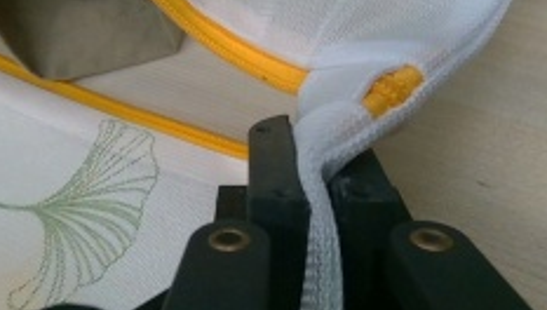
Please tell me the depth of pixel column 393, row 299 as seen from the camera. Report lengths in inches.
About 2.8 inches from the camera.
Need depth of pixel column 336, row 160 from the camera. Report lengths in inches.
Around 3.4 inches.
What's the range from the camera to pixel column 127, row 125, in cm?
14.7 centimeters, roughly.
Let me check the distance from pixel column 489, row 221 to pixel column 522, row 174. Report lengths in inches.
Around 0.5 inches.
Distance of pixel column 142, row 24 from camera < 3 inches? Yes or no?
no
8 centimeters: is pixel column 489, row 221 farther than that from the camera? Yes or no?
yes
